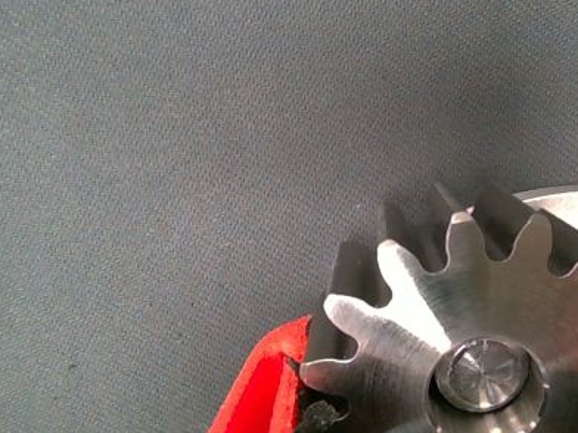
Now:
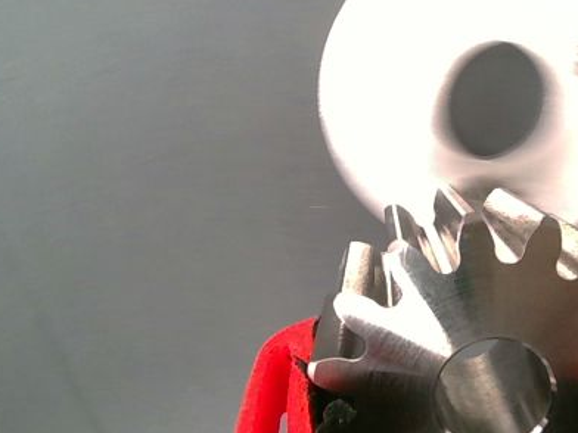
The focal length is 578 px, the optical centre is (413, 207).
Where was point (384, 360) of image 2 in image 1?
moved
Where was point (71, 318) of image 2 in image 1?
out of view
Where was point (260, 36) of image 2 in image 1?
[30, 341]
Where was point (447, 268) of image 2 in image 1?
moved
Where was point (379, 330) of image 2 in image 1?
moved
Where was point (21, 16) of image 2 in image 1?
out of view
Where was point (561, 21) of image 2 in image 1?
out of view
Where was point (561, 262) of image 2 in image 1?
on the gripper
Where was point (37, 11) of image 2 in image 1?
out of view
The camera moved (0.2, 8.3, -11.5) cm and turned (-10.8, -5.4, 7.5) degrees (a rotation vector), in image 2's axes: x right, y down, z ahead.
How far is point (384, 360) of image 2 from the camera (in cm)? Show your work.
In image 1: it moved, so can't triangulate
Estimated depth: about 7.2 cm
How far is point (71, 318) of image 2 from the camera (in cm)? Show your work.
In image 1: out of view, so can't triangulate
Estimated depth: about 27.7 cm
